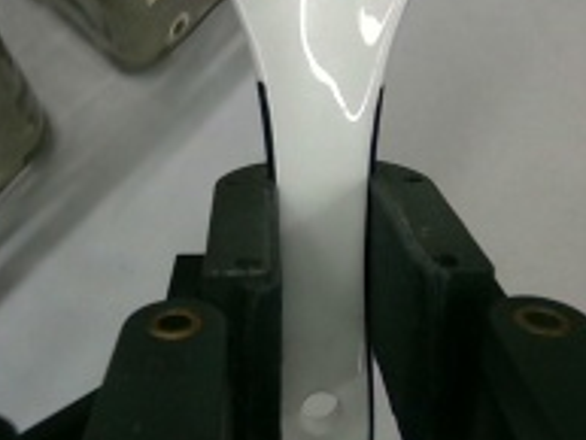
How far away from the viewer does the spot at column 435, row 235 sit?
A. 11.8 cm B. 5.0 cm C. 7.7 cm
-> C.
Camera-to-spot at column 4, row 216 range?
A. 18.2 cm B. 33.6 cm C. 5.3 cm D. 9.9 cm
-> A.
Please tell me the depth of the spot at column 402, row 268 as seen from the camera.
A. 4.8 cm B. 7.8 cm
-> B.
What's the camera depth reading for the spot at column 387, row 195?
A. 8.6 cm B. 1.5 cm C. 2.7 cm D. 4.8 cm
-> A.
